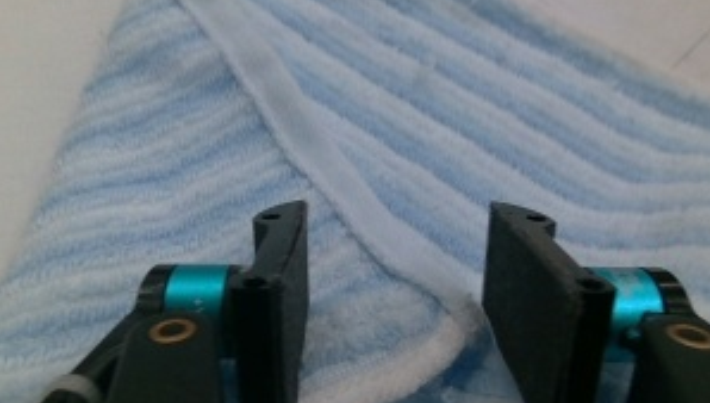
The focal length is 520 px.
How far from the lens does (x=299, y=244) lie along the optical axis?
0.089 metres

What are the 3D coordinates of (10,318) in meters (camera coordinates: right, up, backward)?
(-0.064, -0.022, -0.093)

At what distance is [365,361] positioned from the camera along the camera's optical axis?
98mm

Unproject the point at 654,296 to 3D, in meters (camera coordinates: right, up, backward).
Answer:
(0.047, -0.015, -0.081)

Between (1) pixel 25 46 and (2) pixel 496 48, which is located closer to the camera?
(1) pixel 25 46

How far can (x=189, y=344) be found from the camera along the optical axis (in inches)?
2.61

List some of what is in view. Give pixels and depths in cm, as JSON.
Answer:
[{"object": "cloth", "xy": [439, 87], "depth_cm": 17.7}]

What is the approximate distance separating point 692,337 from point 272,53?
0.459 ft

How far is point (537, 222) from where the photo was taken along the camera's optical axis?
0.317 feet

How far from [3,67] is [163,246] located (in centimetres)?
9.6

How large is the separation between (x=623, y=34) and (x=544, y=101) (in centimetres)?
5.7

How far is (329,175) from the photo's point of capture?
13.9cm

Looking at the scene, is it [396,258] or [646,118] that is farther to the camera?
[646,118]

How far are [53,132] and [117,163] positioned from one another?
31 mm

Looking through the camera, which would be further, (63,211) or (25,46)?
(25,46)

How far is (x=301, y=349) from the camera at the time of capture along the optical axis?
92 mm

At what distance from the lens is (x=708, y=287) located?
0.142m

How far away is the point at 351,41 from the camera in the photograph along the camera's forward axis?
185mm
